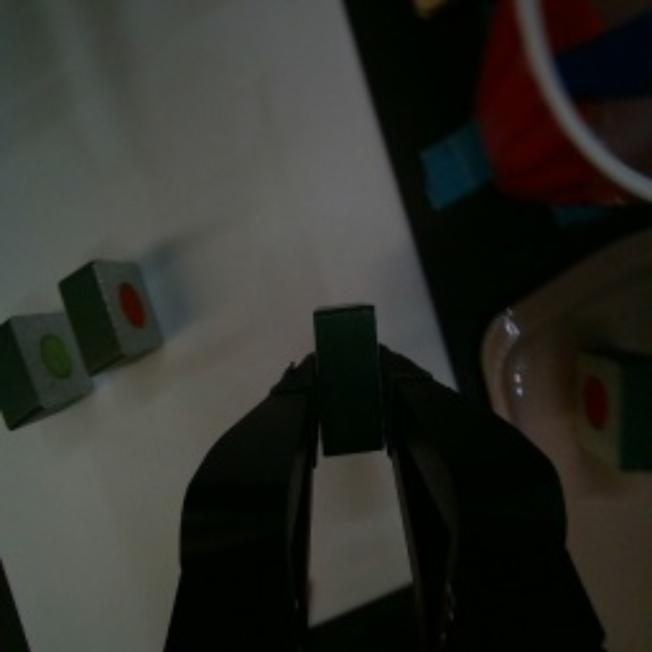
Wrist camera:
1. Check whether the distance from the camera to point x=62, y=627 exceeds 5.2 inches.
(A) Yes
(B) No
A
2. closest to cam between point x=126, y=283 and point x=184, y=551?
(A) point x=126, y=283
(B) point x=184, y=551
B
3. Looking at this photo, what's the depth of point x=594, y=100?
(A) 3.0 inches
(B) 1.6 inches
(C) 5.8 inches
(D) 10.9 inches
C
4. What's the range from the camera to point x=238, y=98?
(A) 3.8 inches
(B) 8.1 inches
B
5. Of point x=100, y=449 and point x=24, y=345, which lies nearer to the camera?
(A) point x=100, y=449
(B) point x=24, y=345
B
